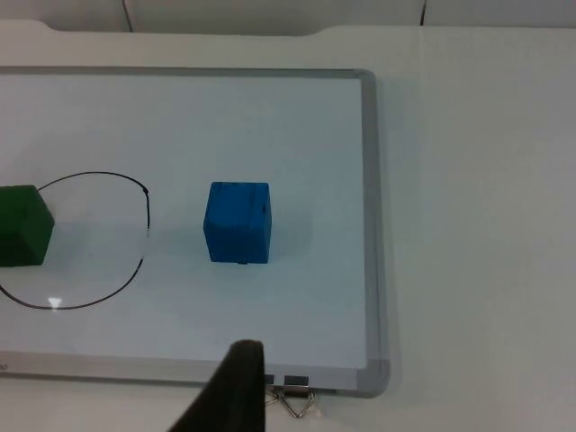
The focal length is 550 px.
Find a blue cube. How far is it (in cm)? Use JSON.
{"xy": [237, 220], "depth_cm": 43.1}
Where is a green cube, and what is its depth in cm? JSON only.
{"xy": [23, 225], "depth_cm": 44.2}
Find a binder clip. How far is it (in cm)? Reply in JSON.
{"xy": [292, 397], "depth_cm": 39.8}
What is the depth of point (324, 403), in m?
0.39
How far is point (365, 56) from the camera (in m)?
0.67
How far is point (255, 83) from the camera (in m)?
0.63
